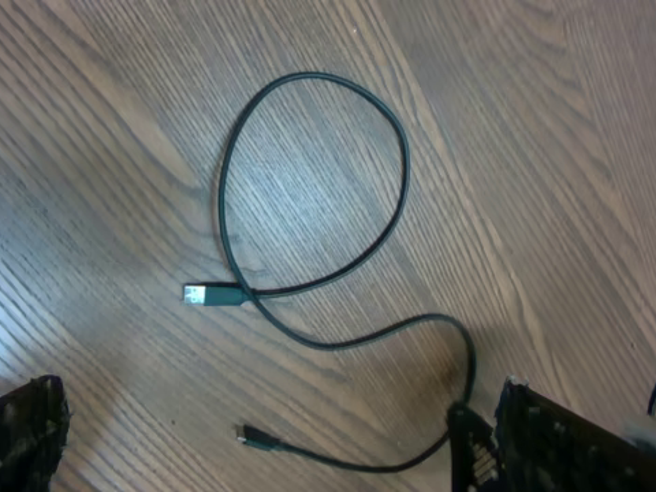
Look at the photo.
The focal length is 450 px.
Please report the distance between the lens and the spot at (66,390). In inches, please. about 10.6 in
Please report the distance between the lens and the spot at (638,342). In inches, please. about 17.9 in
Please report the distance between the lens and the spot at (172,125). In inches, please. about 10.2 in
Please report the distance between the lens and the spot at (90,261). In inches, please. about 10.2 in
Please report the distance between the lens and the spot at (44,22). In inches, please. about 8.9 in
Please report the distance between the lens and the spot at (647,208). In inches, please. about 16.5 in
